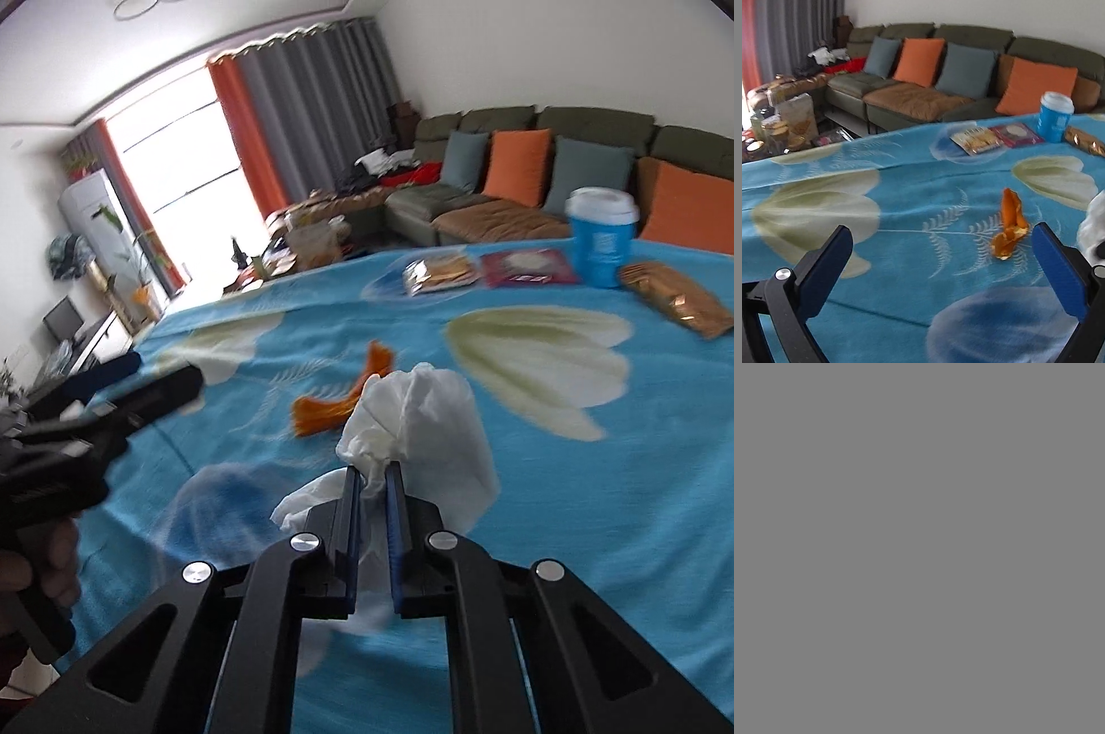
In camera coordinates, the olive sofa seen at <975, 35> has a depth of 57.0 inches.
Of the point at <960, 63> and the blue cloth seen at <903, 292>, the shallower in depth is the blue cloth seen at <903, 292>.
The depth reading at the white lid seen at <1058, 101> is 11.7 inches.
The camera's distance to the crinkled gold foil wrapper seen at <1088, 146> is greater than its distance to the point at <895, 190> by 2.3 inches.
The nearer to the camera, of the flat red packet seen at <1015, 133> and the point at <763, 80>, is the flat red packet seen at <1015, 133>.
